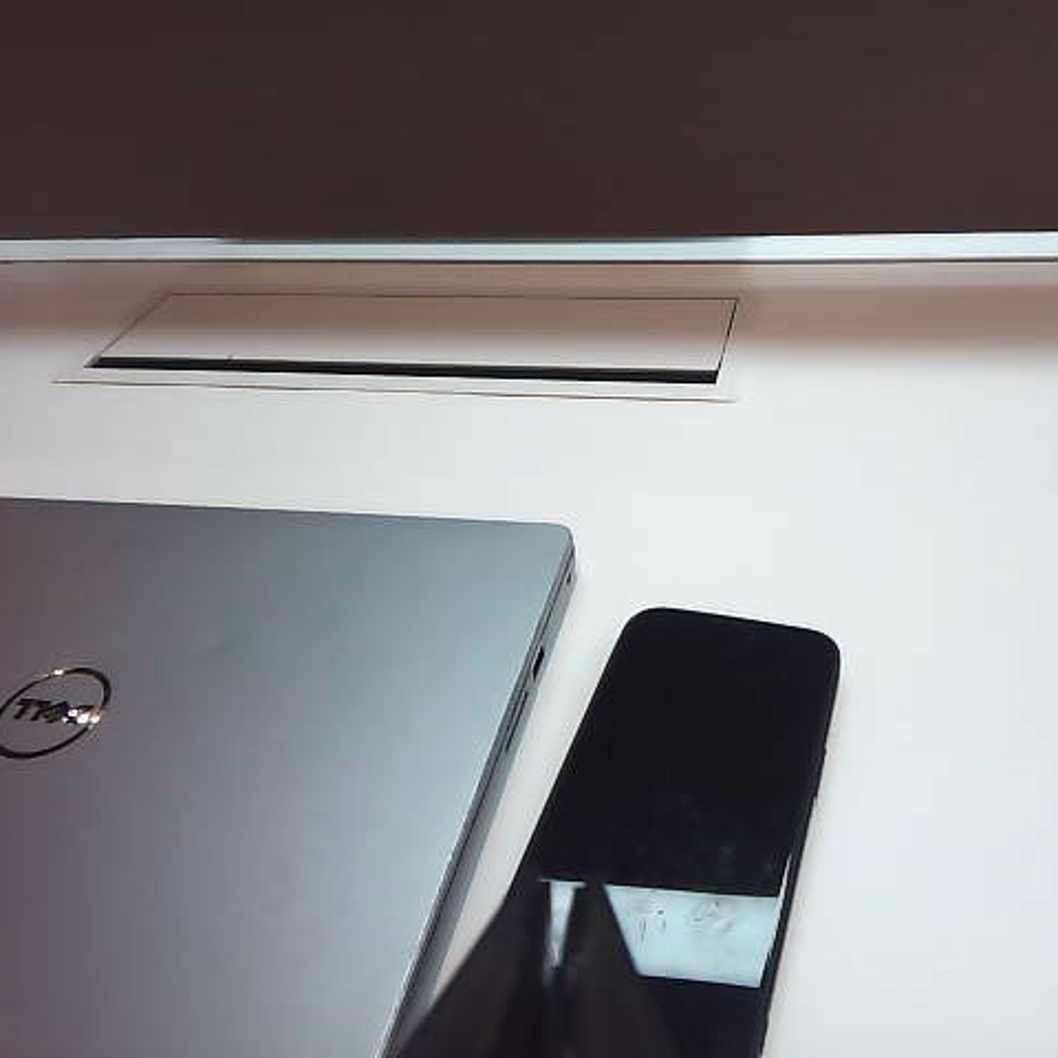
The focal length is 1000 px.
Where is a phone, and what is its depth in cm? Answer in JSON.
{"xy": [679, 805], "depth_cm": 31.4}
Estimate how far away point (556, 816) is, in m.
0.315
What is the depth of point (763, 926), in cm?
28.2
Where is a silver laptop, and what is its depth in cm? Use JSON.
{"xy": [234, 726], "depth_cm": 34.2}
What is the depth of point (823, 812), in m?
0.321
